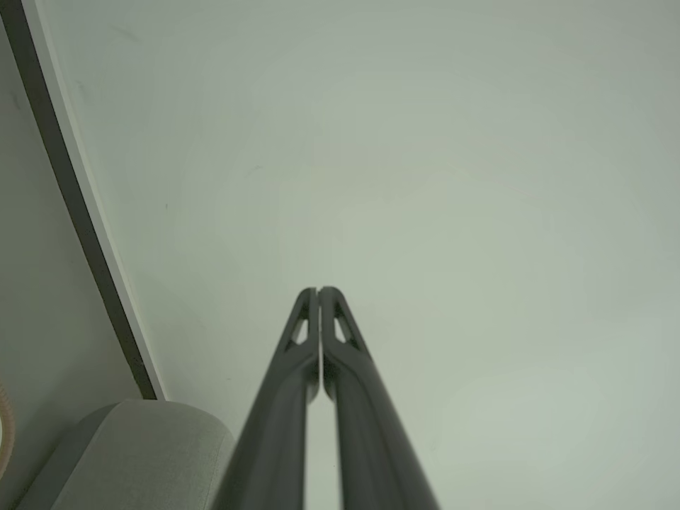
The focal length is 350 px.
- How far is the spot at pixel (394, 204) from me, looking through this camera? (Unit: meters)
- 0.649 m
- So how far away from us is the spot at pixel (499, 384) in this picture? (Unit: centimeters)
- 89.0 cm
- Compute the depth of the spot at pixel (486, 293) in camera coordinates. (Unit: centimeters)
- 75.3 cm
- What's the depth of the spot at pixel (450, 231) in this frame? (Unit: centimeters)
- 67.9 cm
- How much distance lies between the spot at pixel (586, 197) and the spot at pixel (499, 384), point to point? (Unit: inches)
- 19.5 in
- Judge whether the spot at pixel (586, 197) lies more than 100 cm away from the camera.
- No
